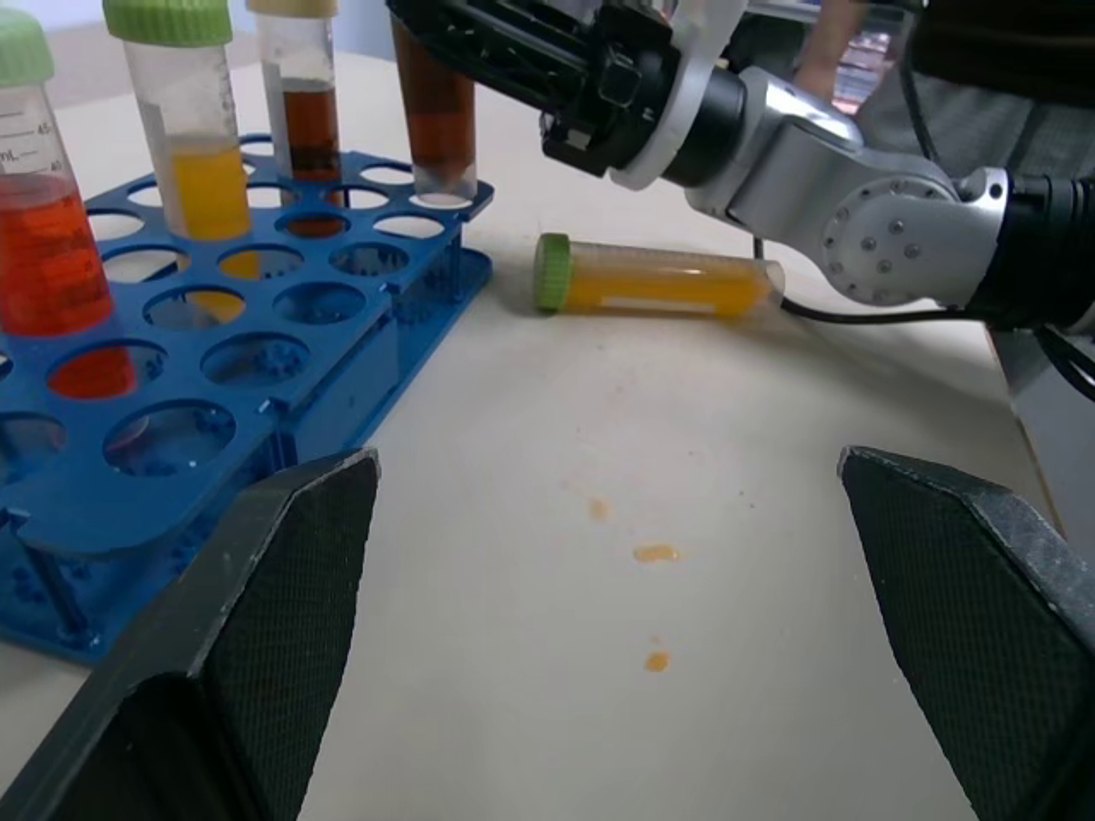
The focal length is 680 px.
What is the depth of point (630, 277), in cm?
31.2
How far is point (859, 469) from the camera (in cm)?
9.6
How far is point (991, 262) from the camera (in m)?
0.268
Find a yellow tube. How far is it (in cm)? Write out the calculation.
Position in the image: (659, 284)
Edges: (534, 272), (781, 282)
Span in the image = √((781 − 534)² + (282 − 272)²) = 247 px
Real span ≈ 12.1 cm
Depth = focal length × real span / span in the image = 680 × 12.1 / 247 = 33.3 cm
